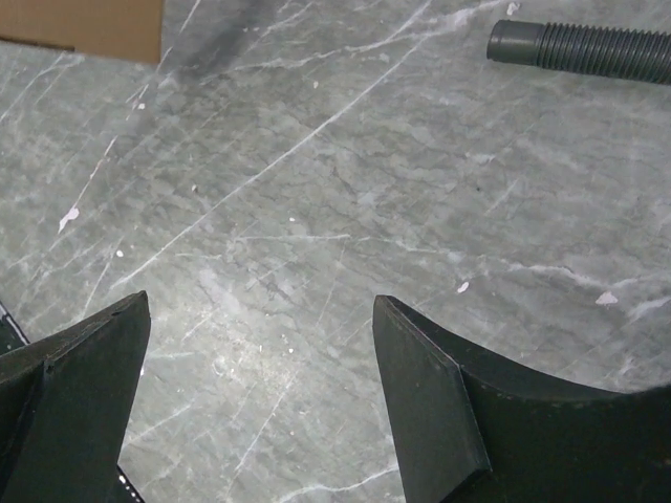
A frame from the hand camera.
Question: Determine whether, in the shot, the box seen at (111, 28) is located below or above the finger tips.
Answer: Above

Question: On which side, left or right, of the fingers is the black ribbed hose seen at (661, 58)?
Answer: Right

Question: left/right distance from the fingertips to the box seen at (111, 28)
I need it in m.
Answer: 0.117 m left

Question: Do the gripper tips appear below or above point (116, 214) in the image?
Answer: Below

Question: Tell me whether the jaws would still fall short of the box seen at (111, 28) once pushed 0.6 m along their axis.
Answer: No

